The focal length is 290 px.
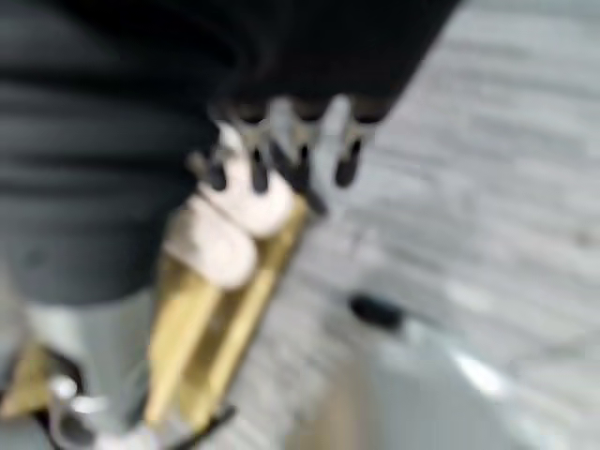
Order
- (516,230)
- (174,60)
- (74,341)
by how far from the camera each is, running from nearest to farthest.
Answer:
(174,60) < (74,341) < (516,230)

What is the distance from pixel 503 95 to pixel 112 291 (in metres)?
0.836

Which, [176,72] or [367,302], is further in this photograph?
[367,302]

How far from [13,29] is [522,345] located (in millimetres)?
772

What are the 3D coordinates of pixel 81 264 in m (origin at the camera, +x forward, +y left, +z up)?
(0.117, 0.080, -0.010)

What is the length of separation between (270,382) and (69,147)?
0.789 metres

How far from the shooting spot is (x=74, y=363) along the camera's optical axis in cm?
18.0

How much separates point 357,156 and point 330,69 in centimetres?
6.9

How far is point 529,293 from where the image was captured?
0.583 m

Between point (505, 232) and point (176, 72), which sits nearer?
point (176, 72)

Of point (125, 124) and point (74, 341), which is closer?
point (125, 124)

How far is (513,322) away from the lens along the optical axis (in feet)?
1.922

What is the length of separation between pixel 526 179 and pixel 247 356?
0.763m

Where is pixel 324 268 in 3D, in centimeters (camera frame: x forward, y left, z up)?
(74.4, -9.8, -7.4)

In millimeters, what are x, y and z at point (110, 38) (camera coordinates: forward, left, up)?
(67, 40, 45)

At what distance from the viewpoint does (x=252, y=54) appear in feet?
0.271

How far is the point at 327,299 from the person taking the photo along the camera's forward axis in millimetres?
735

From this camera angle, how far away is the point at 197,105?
9.1cm

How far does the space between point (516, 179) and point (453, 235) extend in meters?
0.167

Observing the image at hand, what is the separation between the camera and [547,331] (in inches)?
22.23

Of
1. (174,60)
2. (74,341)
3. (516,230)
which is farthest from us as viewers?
(516,230)

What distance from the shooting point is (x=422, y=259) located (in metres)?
0.659

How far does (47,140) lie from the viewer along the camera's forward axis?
80 mm
